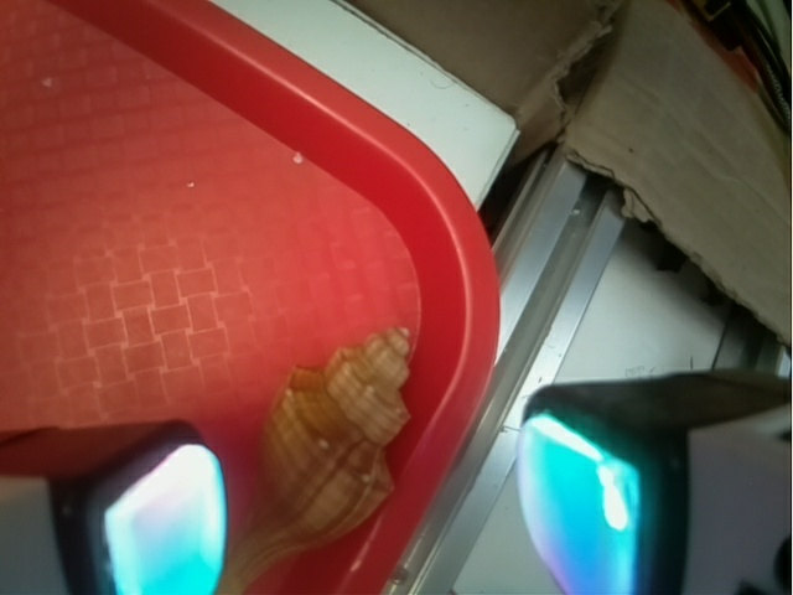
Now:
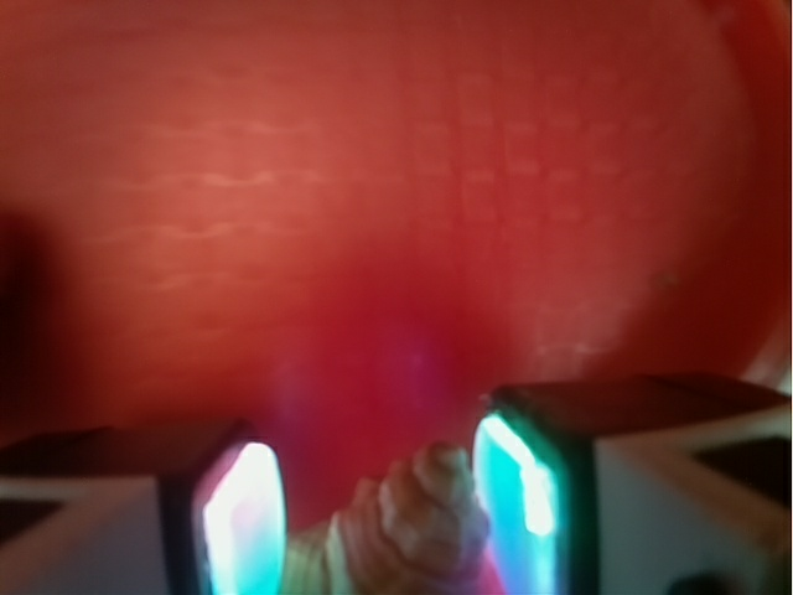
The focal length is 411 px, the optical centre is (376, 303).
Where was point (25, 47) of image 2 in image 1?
out of view
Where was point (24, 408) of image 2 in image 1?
out of view
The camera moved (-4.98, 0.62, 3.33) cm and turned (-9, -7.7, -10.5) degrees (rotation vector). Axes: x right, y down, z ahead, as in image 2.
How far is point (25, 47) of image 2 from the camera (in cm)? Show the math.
Match in image 1: out of view, so can't triangulate
Depth ~ 6.5 cm
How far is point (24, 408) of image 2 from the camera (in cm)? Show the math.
Match in image 1: out of view, so can't triangulate
Depth ~ 7.2 cm
